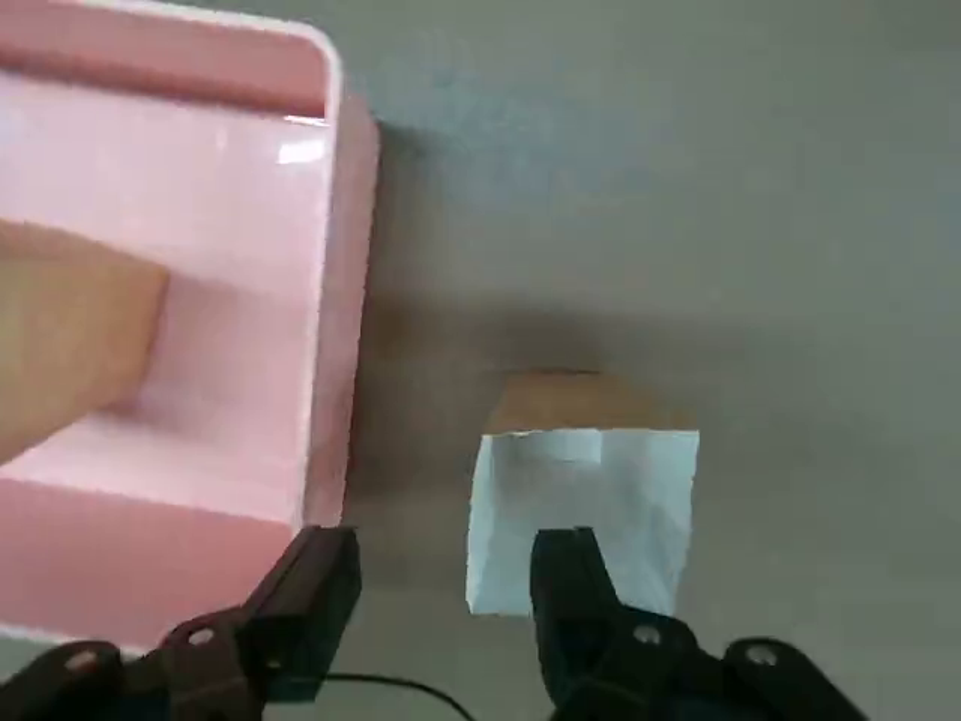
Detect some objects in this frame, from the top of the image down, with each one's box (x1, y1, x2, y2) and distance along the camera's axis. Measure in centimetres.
- pink plastic bin: [0, 0, 377, 647], 28.2 cm
- brown cardboard box: [0, 221, 167, 464], 23.5 cm

